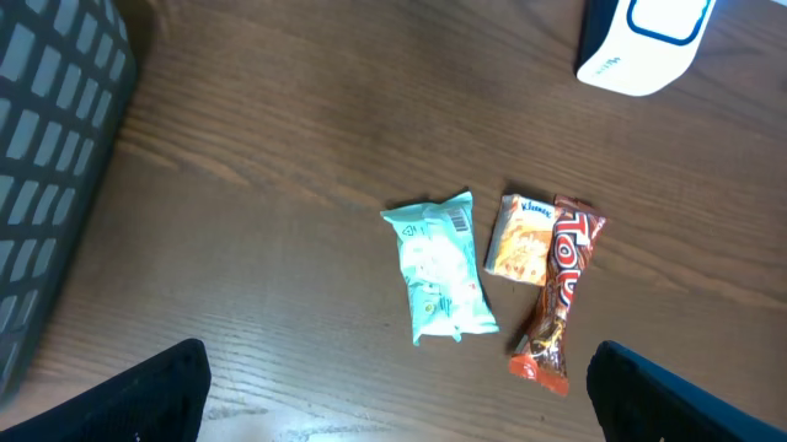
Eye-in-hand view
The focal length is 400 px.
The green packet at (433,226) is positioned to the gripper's right.
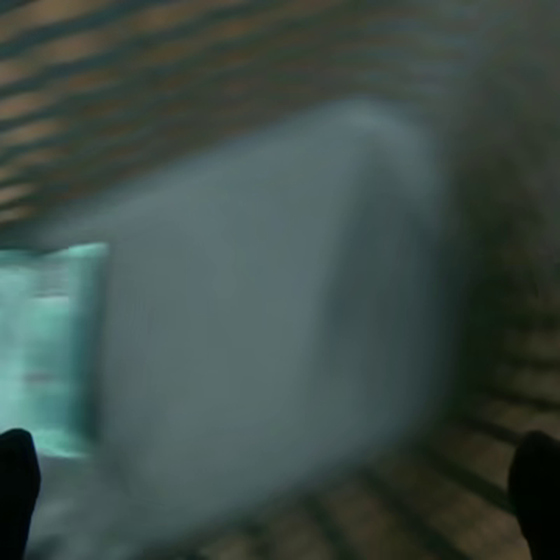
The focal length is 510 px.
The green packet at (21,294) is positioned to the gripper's left.
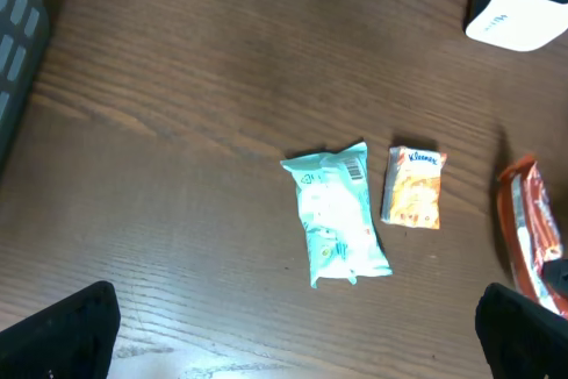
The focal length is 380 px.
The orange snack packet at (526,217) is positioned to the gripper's right.
